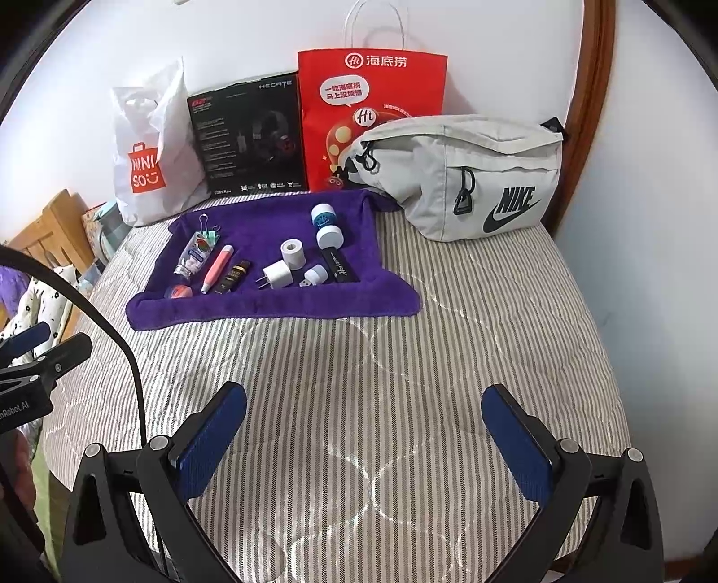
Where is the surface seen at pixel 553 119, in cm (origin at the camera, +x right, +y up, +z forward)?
(41.9, 41.4, 39.9)

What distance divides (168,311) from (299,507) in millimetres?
282

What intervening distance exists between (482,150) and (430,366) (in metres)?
0.30

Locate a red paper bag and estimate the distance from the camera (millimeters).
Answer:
[373, 117], 361 millimeters

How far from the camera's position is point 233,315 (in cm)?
31.5

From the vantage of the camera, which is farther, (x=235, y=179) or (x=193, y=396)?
(x=235, y=179)

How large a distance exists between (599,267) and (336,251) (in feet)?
1.86

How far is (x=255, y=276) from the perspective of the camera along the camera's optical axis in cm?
35.7

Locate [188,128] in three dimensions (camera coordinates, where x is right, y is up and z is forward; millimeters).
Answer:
(-323, 325, 354)

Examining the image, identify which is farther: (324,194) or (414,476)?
(324,194)

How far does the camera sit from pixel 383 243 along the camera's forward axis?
0.40 m

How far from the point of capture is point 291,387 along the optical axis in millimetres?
271

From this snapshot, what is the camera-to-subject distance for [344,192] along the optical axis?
0.42 metres

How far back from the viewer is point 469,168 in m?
0.32

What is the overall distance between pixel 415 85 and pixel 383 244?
267 millimetres

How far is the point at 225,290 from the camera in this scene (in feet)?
1.09

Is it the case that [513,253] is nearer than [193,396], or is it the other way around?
[193,396]

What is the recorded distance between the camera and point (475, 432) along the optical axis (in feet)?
0.79
